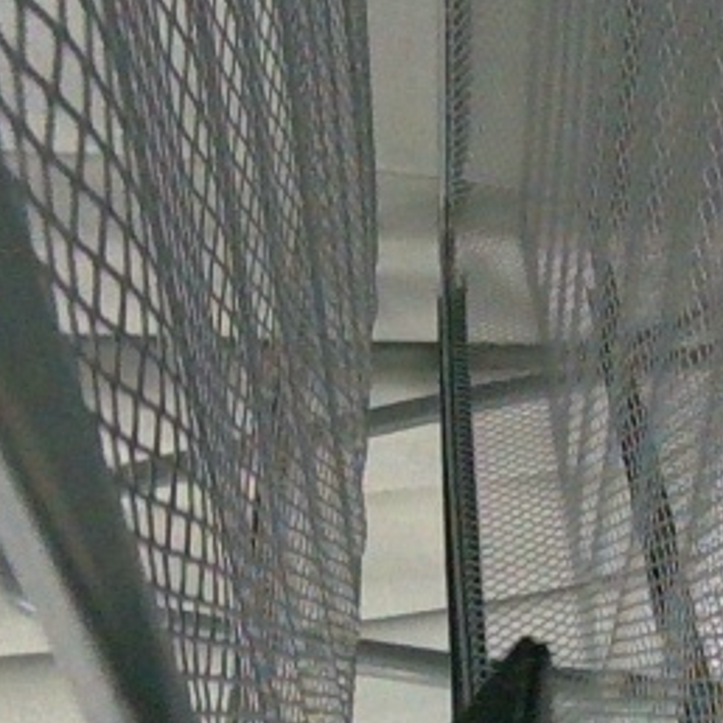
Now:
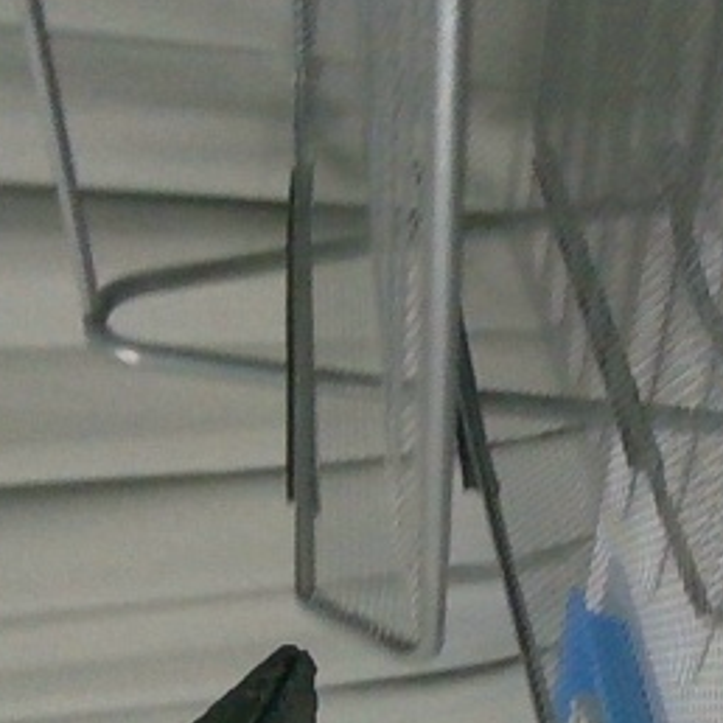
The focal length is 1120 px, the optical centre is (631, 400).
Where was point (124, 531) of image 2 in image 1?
hidden
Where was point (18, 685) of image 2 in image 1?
out of view
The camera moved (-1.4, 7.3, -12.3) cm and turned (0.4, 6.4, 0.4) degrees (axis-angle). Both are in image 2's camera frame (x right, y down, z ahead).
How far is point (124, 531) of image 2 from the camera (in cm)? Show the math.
Match in image 1: hidden, so can't triangulate
Estimated depth: about 62.1 cm
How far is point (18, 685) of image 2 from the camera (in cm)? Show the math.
Match in image 1: out of view, so can't triangulate
Estimated depth: about 68.3 cm
